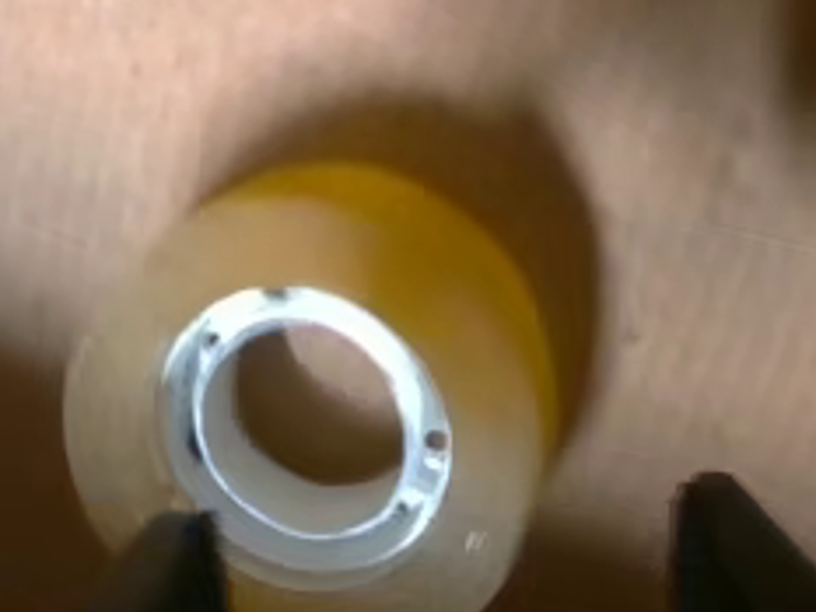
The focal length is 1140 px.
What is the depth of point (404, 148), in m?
0.134
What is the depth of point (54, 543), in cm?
15.9
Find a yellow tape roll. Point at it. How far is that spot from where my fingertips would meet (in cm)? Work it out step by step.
Where the fingertips would meet: at (411, 594), depth ~ 9.5 cm
Yellow tape roll: at (334, 250), depth ~ 12.6 cm
Forward = object depth - fingertip depth = 12.6 - 9.5 = 3.1 cm
Right of the fingertips ~ -0.9 cm
Down from the fingertips ~ -2.7 cm
Distance = sqrt(forward**2 + right**2 + down**2) = sqrt(3.1**2 + (-0.9)**2 + (-2.7)**2) = 4.2 cm
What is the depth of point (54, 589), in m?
0.161
